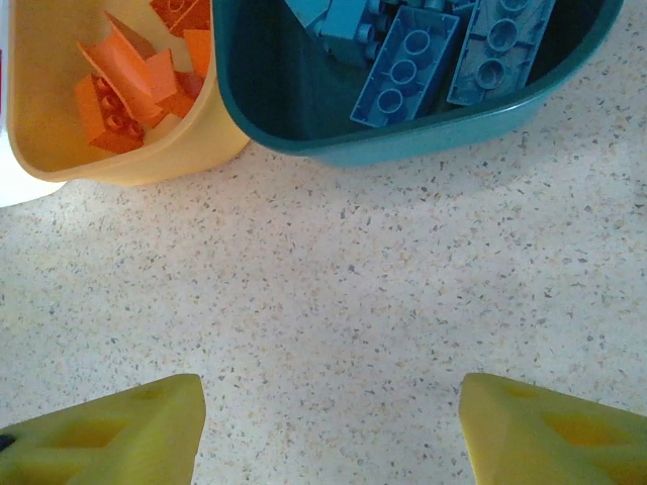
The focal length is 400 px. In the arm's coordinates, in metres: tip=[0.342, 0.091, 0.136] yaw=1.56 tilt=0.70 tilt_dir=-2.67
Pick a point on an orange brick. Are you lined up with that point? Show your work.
Orange brick: pixel (113, 131)
Going straight down, the gripper lands at: (416, 343)
Error right in the picture ≈ -0.192 m
Error up in the picture ≈ 0.139 m
Picture right, in the arm's axes = (cos(yaw), sin(yaw)) = (cos(1.56), sin(1.56)) = (0.011, 1.000)
Picture up, in the arm's axes = (-sin(yaw), cos(yaw)) = (-1.000, 0.011)
Move = error right * picture right + error up * picture up = -0.192 * (0.011, 1.000) + 0.139 * (-1.000, 0.011) = (-0.141, -0.190) m
Goal = tip + move = (0.342, 0.091) + (-0.141, -0.190) = (0.201, -0.099) m
Distance to move = sqrt((-0.141)^2 + (-0.190)^2) = 0.237 m
Lined up (within 0.02 m)? 0.237 >= 0.02, so no
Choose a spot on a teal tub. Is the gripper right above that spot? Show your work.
Teal tub: pixel (288, 95)
Going straight down, the gripper lands at: (416, 343)
Error right in the picture ≈ -0.066 m
Error up in the picture ≈ 0.144 m
Picture right, in the arm's axes = (cos(yaw), sin(yaw)) = (cos(1.56), sin(1.56)) = (0.011, 1.000)
Picture up, in the arm's axes = (-sin(yaw), cos(yaw)) = (-1.000, 0.011)
Move = error right * picture right + error up * picture up = -0.066 * (0.011, 1.000) + 0.144 * (-1.000, 0.011) = (-0.145, -0.064) m
Goal = tip + move = (0.342, 0.091) + (-0.145, -0.064) = (0.197, 0.027) m
Distance to move = sqrt((-0.145)^2 + (-0.064)^2) = 0.158 m
Lined up (within 0.02 m)? 0.158 >= 0.02, so no
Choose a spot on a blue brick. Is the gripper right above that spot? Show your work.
Blue brick: pixel (400, 88)
Going straight down, the gripper lands at: (416, 343)
Error right in the picture ≈ 0.002 m
Error up in the picture ≈ 0.130 m
Picture right, in the arm's axes = (cos(yaw), sin(yaw)) = (cos(1.56), sin(1.56)) = (0.011, 1.000)
Picture up, in the arm's axes = (-sin(yaw), cos(yaw)) = (-1.000, 0.011)
Move = error right * picture right + error up * picture up = 0.002 * (0.011, 1.000) + 0.130 * (-1.000, 0.011) = (-0.130, 0.003) m
Goal = tip + move = (0.342, 0.091) + (-0.130, 0.003) = (0.212, 0.094) m
Distance to move = sqrt((-0.130)^2 + 0.003^2) = 0.130 m
Lined up (within 0.02 m)? 0.130 >= 0.02, so no
